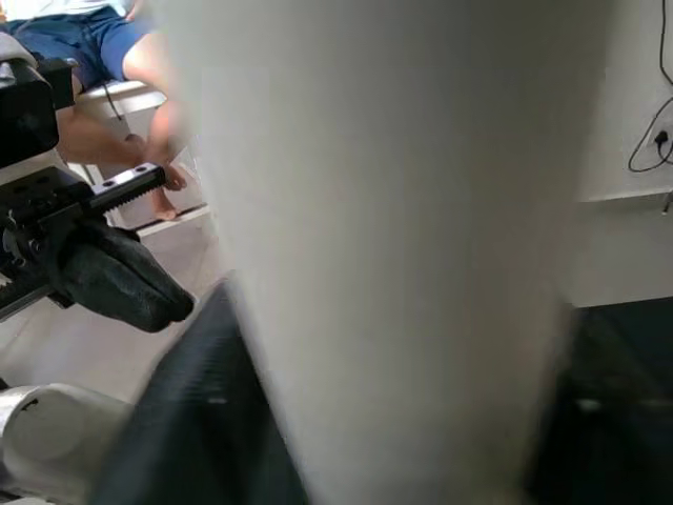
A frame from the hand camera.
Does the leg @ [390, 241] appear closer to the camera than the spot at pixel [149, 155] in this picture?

yes

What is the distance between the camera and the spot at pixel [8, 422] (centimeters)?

31 centimeters

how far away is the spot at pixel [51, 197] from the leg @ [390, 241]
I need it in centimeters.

19 centimeters

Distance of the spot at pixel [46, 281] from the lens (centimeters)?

18 centimeters

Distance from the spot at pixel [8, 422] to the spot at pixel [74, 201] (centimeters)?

22 centimeters

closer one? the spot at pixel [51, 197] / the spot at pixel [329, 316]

the spot at pixel [329, 316]

